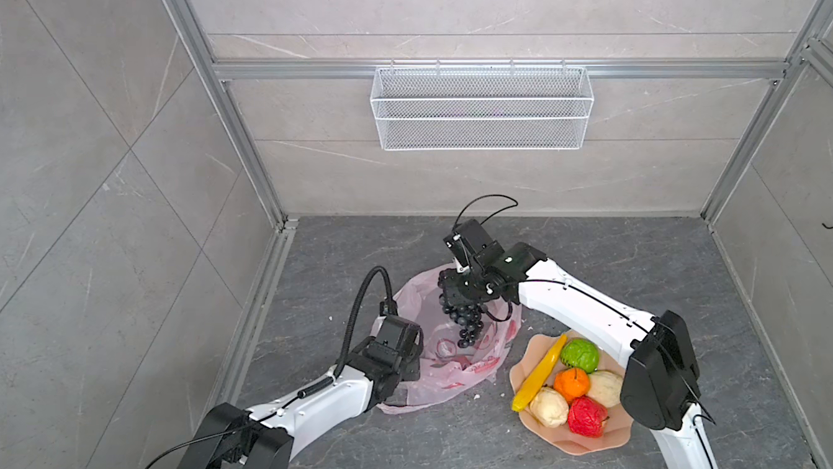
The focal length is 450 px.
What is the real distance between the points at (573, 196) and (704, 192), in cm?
35.0
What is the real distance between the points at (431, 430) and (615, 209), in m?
0.779
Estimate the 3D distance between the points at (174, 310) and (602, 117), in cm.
97.8
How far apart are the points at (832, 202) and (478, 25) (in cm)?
76.2
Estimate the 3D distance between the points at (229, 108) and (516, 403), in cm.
86.6
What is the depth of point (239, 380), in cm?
95.3
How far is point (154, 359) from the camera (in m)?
0.774
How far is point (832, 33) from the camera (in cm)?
86.4
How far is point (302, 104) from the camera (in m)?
1.017
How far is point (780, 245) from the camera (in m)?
1.004
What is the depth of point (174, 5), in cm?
82.3
